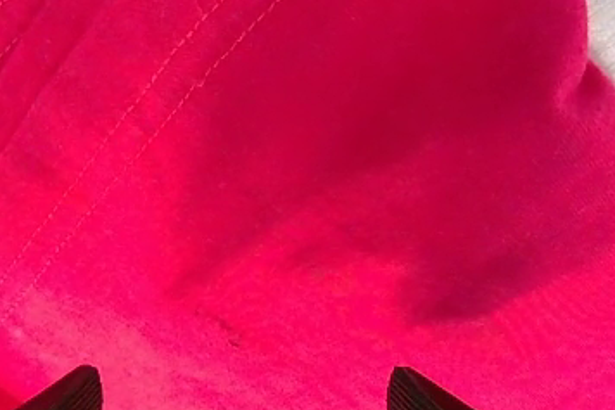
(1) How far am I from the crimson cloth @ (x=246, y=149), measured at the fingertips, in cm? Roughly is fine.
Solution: About 5 cm
